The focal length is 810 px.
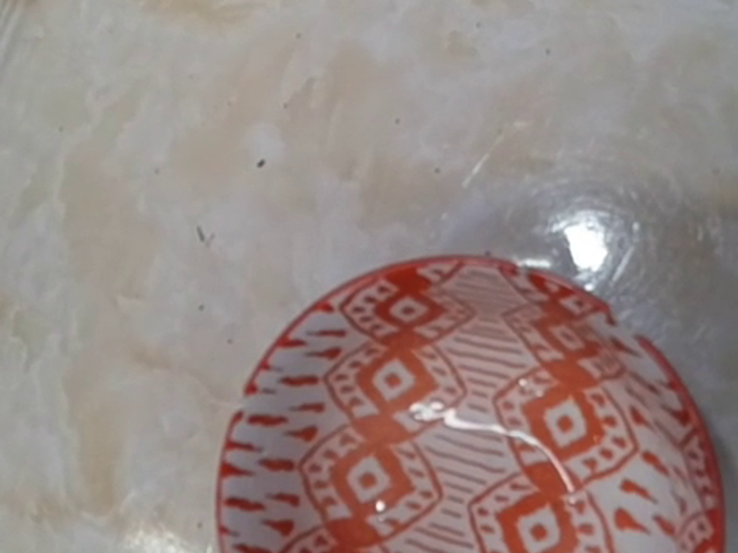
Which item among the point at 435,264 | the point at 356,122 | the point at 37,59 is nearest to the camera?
the point at 435,264

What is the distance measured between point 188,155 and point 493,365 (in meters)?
0.14

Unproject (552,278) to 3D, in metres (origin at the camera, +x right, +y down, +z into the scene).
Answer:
(0.039, 0.000, 0.170)

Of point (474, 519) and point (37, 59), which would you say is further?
point (37, 59)

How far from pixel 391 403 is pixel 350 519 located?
0.111 ft

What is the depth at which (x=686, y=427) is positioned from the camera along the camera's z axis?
0.16 meters

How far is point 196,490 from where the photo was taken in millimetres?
260

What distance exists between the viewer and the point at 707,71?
21.6 cm

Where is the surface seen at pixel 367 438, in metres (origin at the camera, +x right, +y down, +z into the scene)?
(-0.001, 0.045, 0.220)

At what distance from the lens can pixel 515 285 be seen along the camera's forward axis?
0.579 feet

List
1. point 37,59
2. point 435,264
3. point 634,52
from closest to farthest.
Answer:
point 435,264 → point 634,52 → point 37,59

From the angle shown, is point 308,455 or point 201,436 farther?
point 201,436

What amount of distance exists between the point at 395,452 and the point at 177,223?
0.383 feet

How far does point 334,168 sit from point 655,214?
0.10m

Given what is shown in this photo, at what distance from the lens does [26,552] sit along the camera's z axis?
11.28 inches

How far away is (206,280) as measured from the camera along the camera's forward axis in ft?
0.89

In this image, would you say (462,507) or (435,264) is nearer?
(435,264)

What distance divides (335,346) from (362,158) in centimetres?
7.8

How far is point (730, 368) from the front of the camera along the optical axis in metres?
0.20

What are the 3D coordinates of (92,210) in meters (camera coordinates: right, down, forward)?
(-0.105, -0.025, 0.297)

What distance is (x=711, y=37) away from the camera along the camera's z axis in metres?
0.22

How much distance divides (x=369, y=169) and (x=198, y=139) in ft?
0.23

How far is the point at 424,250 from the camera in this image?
24.2 centimetres
